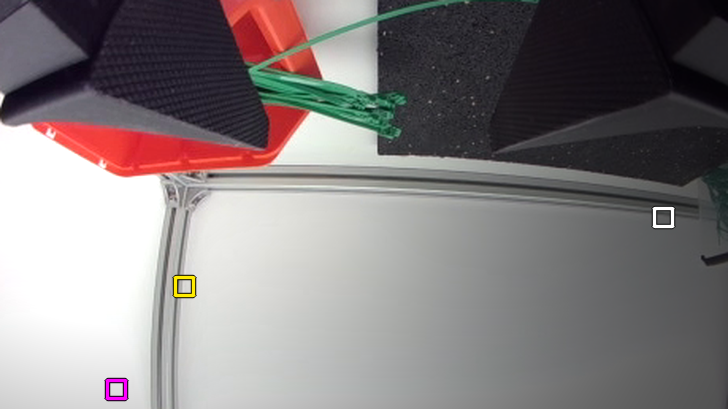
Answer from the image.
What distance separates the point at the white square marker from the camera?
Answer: The depth is 62.2 cm.
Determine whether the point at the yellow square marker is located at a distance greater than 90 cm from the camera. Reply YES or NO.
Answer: NO
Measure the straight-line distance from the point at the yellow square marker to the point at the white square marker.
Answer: approx 103.9 cm
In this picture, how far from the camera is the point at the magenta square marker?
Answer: It's about 40.5 cm away.
